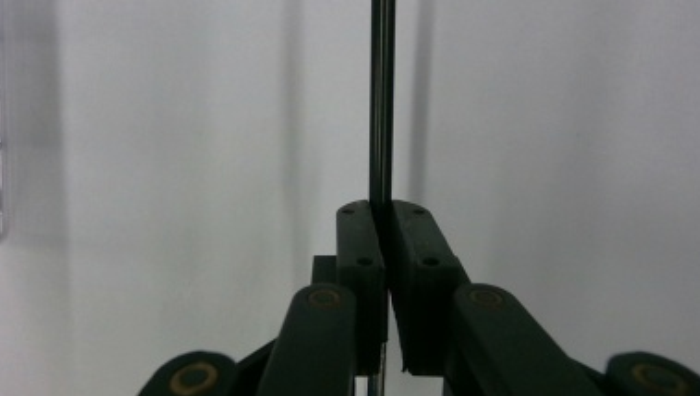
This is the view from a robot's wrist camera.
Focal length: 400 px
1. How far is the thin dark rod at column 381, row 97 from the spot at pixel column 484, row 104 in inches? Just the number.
3.0
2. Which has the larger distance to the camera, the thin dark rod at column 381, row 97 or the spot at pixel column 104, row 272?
spot at pixel column 104, row 272
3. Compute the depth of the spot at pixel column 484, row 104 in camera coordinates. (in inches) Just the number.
5.9
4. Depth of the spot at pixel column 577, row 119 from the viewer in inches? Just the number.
5.9
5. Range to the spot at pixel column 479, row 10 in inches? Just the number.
5.8
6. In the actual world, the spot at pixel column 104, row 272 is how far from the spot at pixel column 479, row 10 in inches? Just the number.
7.1
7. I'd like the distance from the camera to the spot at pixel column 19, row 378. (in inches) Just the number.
6.7
